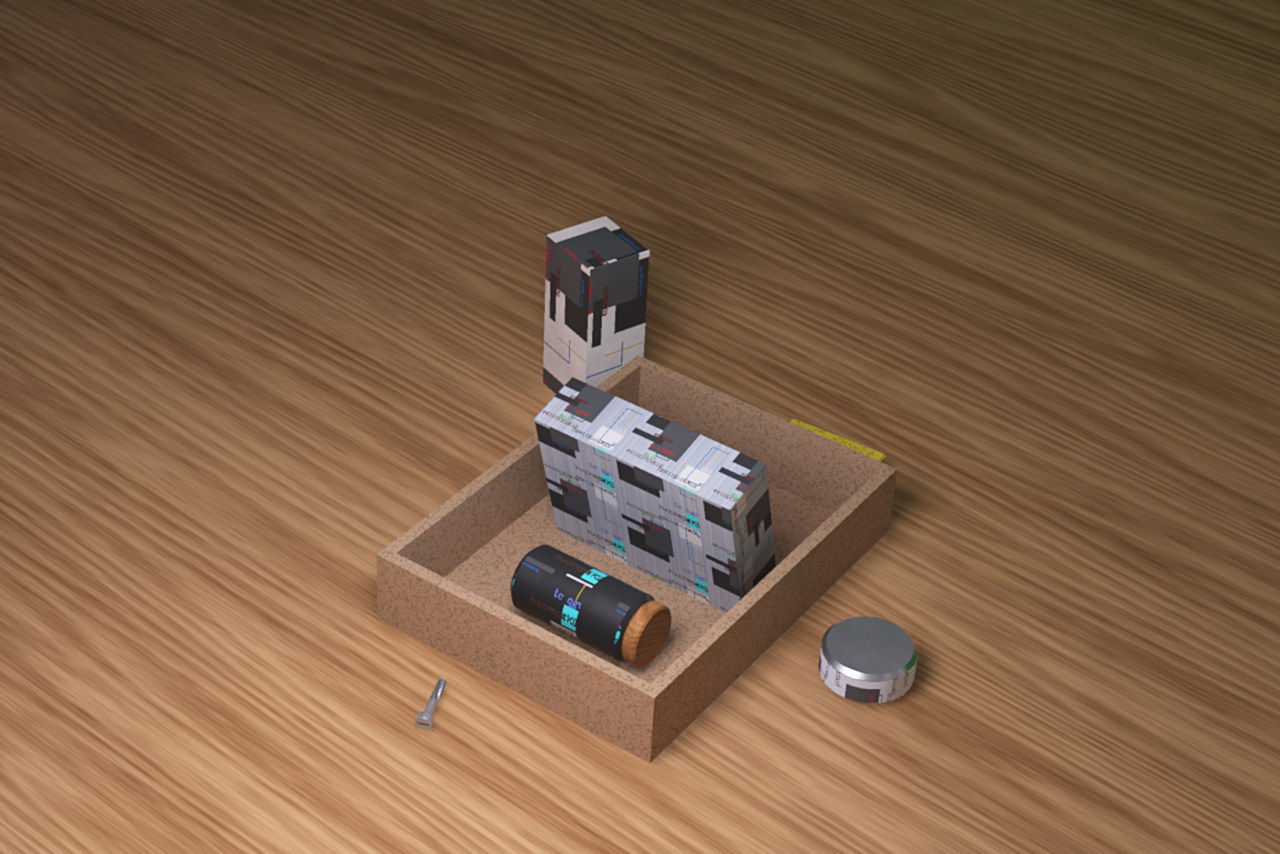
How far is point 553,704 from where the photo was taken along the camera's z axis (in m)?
1.995

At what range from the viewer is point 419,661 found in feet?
6.708

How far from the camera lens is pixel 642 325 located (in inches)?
91.56

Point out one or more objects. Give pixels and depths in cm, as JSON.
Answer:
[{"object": "box", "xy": [593, 302], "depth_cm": 226.7}]

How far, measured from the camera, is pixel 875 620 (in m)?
2.064

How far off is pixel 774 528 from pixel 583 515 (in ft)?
0.638

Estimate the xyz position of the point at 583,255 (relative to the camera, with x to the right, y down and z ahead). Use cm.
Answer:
(-5.5, -16.8, 226.2)

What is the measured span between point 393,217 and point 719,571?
0.774 meters

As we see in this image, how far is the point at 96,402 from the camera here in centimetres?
233.4

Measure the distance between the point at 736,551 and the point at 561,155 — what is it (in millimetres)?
885

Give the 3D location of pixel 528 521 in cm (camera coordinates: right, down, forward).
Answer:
(-10.6, 9.0, 220.6)

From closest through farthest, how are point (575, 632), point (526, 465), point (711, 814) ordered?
point (711, 814) < point (575, 632) < point (526, 465)

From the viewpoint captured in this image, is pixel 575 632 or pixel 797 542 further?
pixel 797 542

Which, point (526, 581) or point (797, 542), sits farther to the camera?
point (797, 542)

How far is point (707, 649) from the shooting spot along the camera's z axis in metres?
1.965

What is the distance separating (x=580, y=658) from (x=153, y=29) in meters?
1.395

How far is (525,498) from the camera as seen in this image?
220.6 centimetres

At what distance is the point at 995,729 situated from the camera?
200.8 cm
